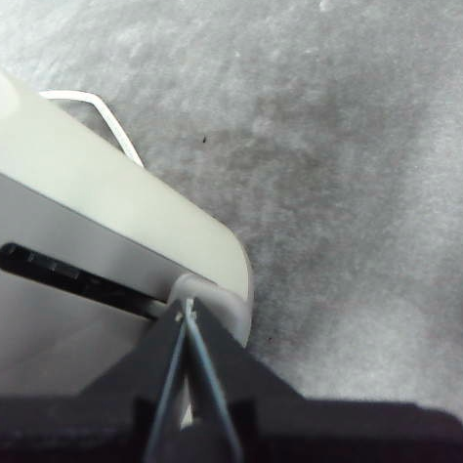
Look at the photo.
Operator: Distance, please: fingertips to the button at (216, 300). Use millimeters.
Robot: approx. 33mm
